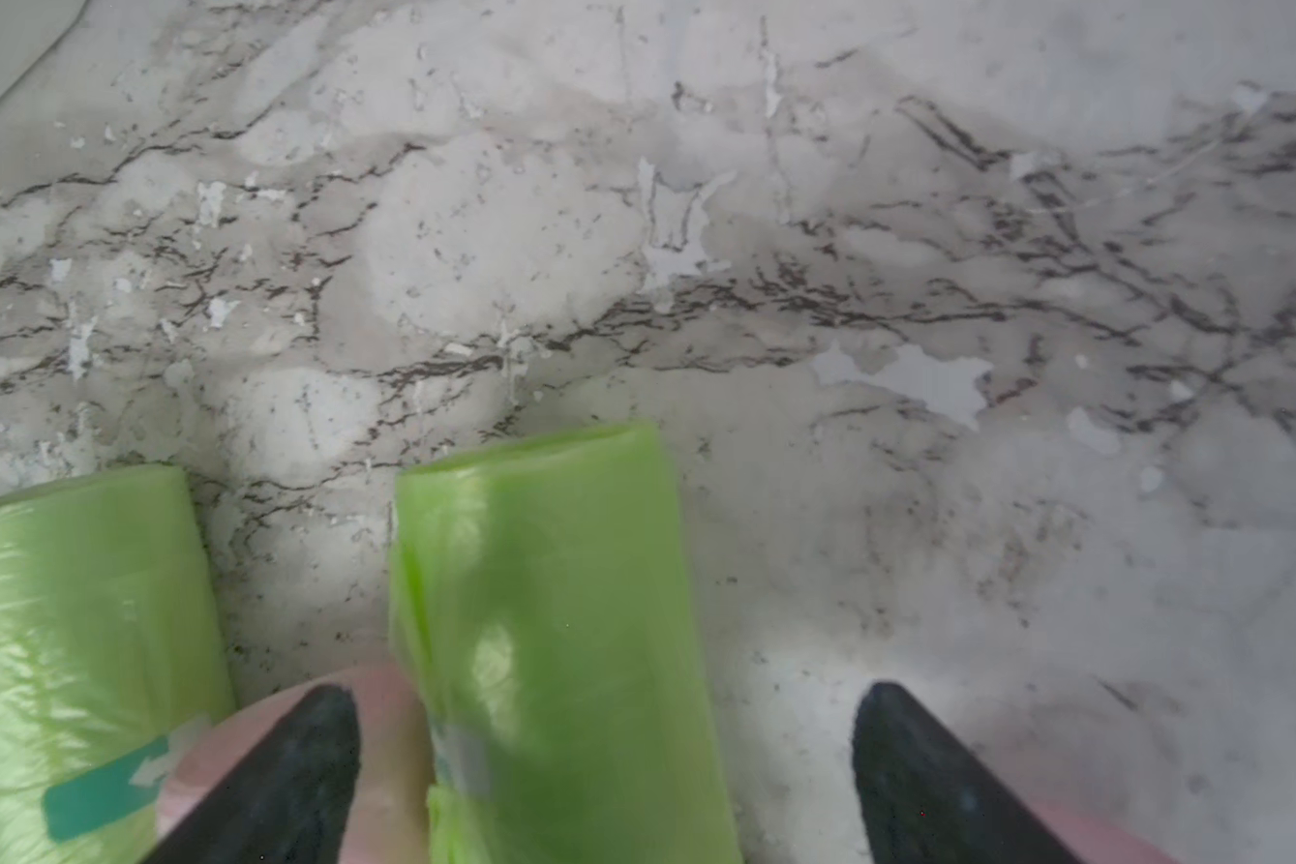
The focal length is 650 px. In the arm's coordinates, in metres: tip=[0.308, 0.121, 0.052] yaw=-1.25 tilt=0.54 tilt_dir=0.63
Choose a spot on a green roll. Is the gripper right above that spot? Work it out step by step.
Green roll: pixel (557, 686)
Where the gripper would land: (597, 710)
Offset right in the picture ~ -0.006 m
Offset up in the picture ~ 0.003 m
Picture right, in the arm's axes = (cos(yaw), sin(yaw)) = (cos(-1.25), sin(-1.25)) = (0.315, -0.949)
Picture up, in the arm's axes = (-sin(yaw), cos(yaw)) = (0.949, 0.315)
Move = offset right * picture right + offset up * picture up = -0.006 * (0.315, -0.949) + 0.003 * (0.949, 0.315) = (0.001, 0.007) m
Target = tip + move = (0.308, 0.121) + (0.001, 0.007) = (0.309, 0.128) m
Distance to move = sqrt(0.001**2 + 0.007**2) = 0.007 m
Lined up (within 0.02 m)? 0.007 < 0.02, so yes
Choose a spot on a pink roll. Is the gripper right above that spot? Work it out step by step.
Pink roll: pixel (378, 788)
Where the gripper would land: (597, 710)
Offset right in the picture ~ -0.042 m
Offset up in the picture ~ -0.023 m
Picture right, in the arm's axes = (cos(yaw), sin(yaw)) = (cos(-1.25), sin(-1.25)) = (0.315, -0.949)
Picture up, in the arm's axes = (-sin(yaw), cos(yaw)) = (0.949, 0.315)
Move = offset right * picture right + offset up * picture up = -0.042 * (0.315, -0.949) + (-0.023) * (0.949, 0.315) = (-0.035, 0.033) m
Target = tip + move = (0.308, 0.121) + (-0.035, 0.033) = (0.273, 0.154) m
Distance to move = sqrt((-0.035)**2 + 0.033**2) = 0.048 m
Lined up (within 0.02 m)? 0.048 >= 0.02, so no
